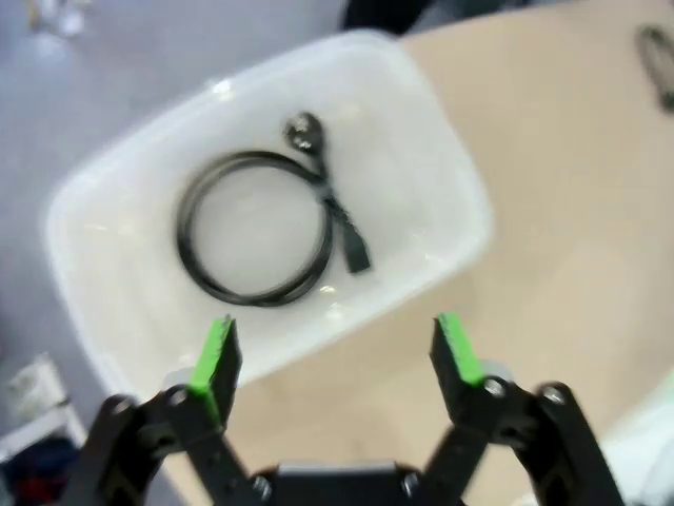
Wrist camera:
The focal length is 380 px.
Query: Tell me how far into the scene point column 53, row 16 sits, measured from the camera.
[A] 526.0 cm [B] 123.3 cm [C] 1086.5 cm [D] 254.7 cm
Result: B
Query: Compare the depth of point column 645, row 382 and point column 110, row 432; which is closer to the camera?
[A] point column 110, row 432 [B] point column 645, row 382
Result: A
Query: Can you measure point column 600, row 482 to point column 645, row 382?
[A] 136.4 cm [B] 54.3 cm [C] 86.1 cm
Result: B
